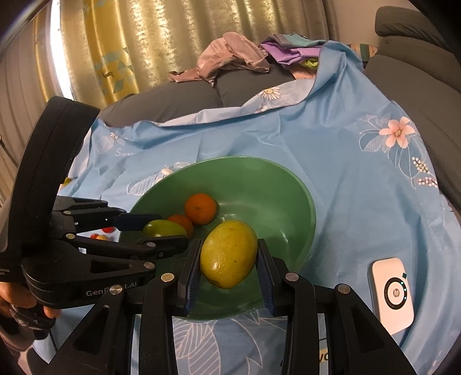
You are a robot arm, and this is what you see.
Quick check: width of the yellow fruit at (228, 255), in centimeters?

3.2 centimetres

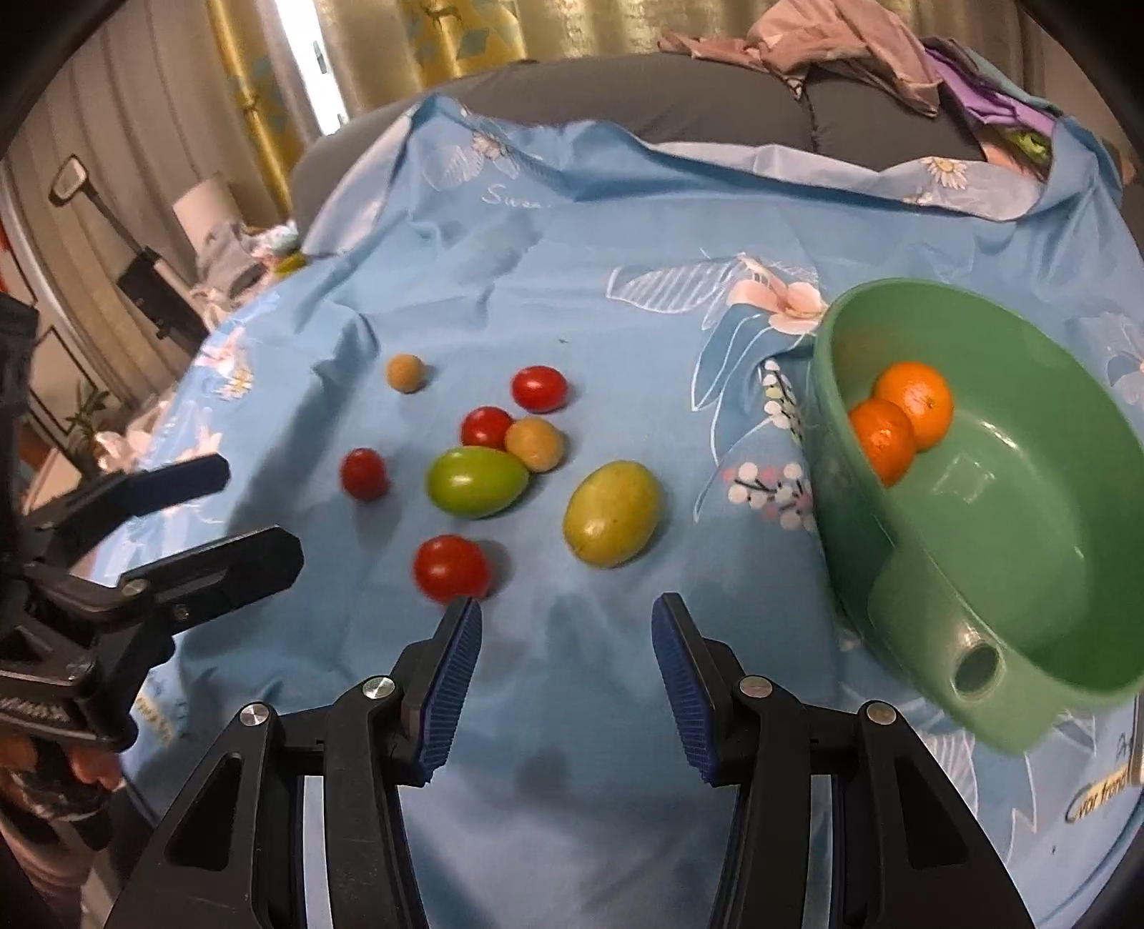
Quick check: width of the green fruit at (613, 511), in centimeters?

3.3 centimetres

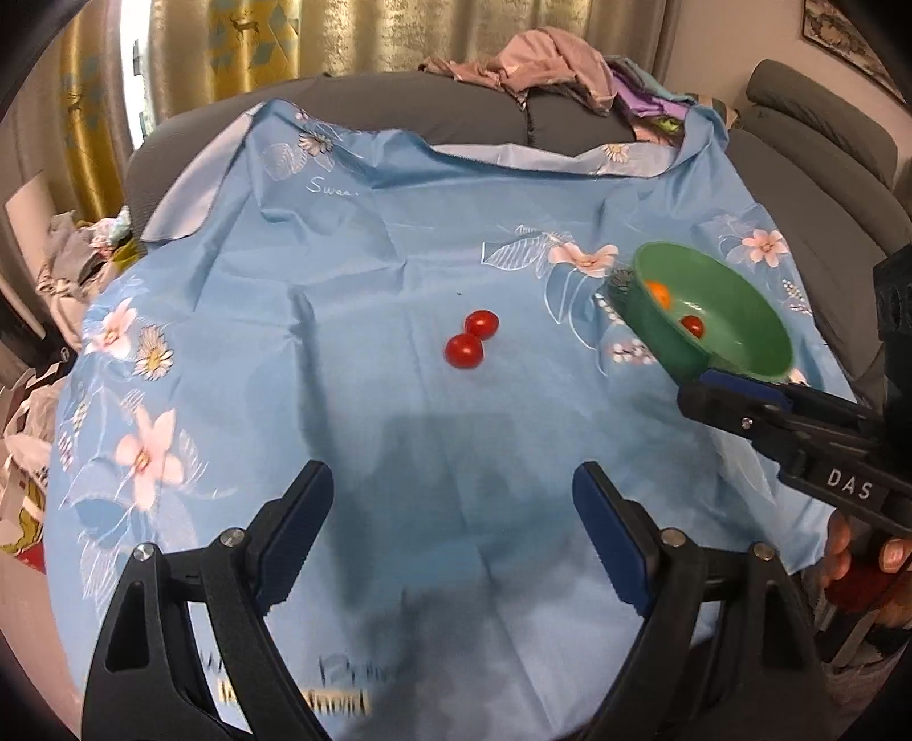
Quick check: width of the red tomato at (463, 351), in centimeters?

3.0 centimetres

